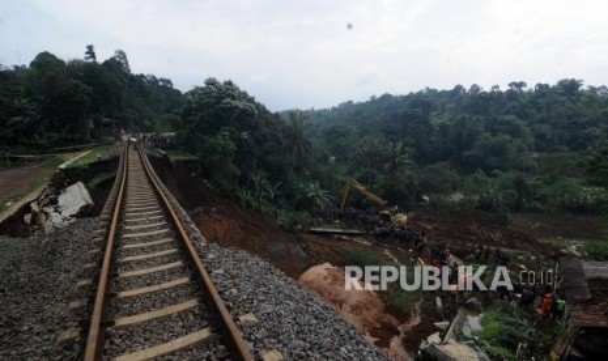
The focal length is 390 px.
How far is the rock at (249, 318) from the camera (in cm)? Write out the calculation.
Endpoints: (239, 320), (255, 316)
Real span: about 20.1 cm
Span in pixels = sqrt((255 - 239)^2 + (320 - 316)^2) = 16 px
Depth = focal length * real span / span in pixels = 390 * 20.1 / 16 = 489.9 cm
